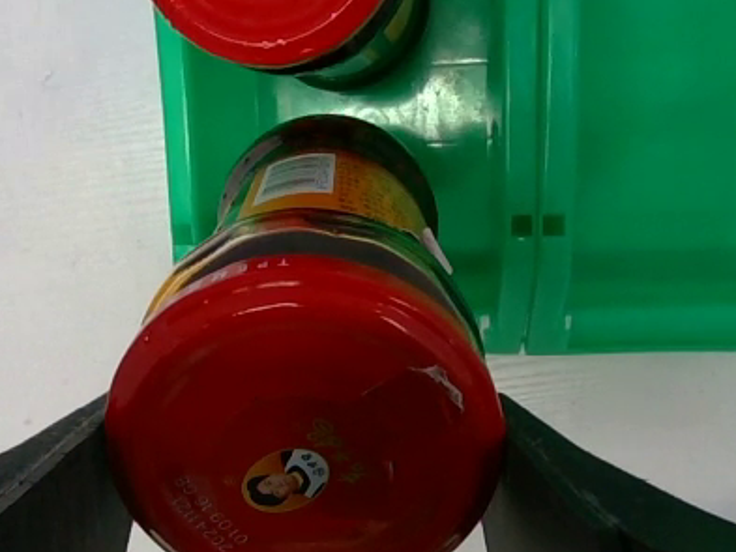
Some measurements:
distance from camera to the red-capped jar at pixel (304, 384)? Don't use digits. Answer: Eleven centimetres
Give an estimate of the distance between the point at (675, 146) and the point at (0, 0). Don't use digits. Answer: Twenty-nine centimetres
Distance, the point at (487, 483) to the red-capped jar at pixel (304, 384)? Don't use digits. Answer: Three centimetres
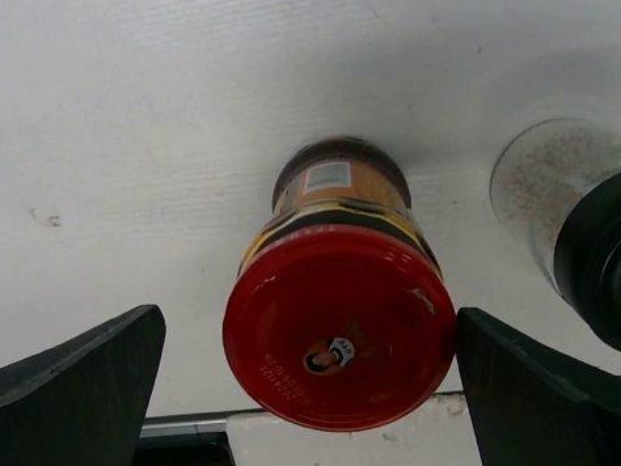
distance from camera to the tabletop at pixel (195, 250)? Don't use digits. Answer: Twenty-eight centimetres
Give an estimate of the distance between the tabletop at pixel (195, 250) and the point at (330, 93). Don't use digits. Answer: Eleven centimetres
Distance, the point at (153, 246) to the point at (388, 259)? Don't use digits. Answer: Eighteen centimetres
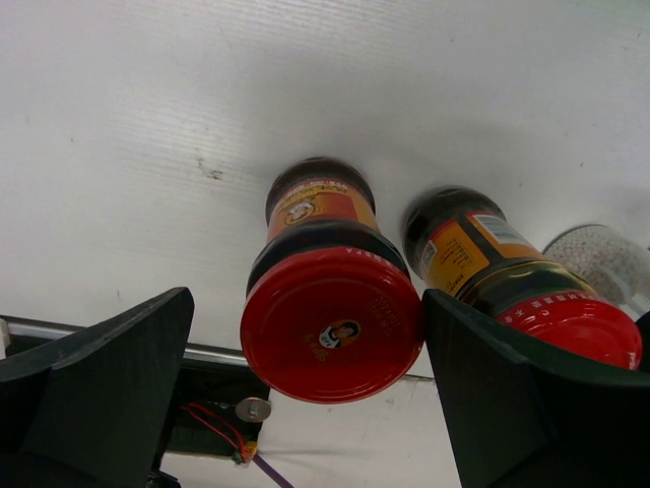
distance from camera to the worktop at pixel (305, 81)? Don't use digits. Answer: Twenty-two centimetres
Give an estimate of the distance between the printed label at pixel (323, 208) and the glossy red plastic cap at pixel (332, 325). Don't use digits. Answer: Six centimetres
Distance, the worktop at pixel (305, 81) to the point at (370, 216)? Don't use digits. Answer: Ten centimetres
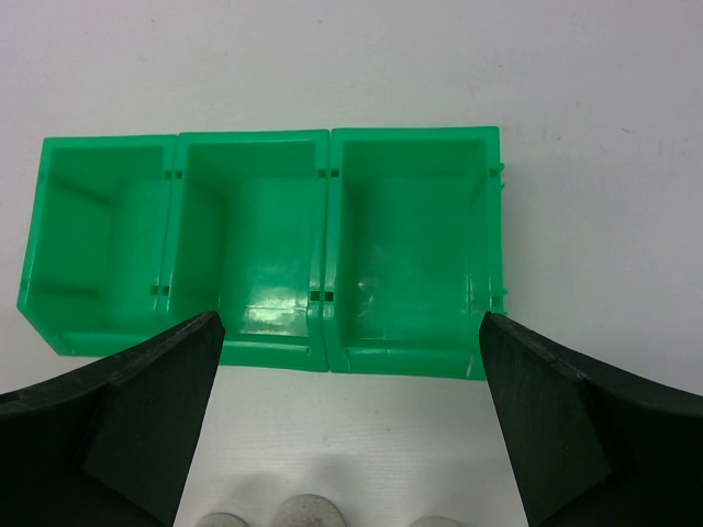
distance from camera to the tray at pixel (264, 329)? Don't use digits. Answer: Thirty-eight centimetres
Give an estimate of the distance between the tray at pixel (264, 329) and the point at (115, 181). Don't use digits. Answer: Twenty-one centimetres
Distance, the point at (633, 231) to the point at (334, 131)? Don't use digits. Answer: Twenty-six centimetres
